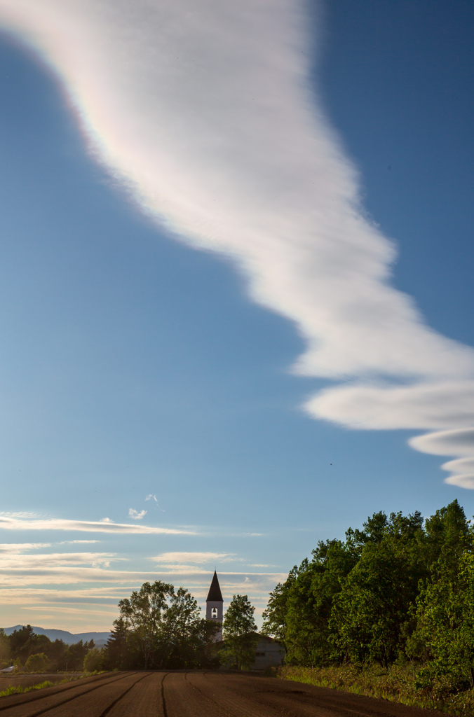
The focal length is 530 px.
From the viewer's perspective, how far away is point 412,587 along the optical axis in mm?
39438

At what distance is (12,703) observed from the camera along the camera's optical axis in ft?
87.4

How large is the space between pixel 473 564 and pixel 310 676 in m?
31.3

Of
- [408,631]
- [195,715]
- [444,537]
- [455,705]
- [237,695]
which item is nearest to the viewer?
[195,715]

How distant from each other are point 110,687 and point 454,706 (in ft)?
83.3

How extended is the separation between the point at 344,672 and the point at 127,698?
1986 cm

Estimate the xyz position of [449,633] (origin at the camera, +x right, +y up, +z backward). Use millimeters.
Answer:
(10082, -13038, -25094)

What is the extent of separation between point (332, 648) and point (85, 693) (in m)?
31.1

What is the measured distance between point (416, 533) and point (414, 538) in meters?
1.21

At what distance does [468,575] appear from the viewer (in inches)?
977

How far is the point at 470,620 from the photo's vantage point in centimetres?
2380

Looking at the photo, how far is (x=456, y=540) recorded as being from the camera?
197 ft

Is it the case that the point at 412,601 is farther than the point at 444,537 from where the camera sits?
No

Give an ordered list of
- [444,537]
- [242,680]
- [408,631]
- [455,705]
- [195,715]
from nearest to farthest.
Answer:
[195,715]
[455,705]
[408,631]
[242,680]
[444,537]

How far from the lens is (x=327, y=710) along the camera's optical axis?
2175 cm

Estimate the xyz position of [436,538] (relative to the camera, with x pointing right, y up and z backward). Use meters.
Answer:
(25.40, -22.99, -67.44)

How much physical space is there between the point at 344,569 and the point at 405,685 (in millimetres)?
29171

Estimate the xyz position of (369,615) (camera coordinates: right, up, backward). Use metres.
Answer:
(9.61, -18.59, -38.31)

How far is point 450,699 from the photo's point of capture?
82.5 feet

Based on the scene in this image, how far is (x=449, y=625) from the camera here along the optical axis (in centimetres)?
2609

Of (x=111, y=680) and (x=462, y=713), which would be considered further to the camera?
(x=111, y=680)

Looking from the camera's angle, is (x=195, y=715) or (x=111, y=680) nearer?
(x=195, y=715)

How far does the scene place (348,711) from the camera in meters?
21.7
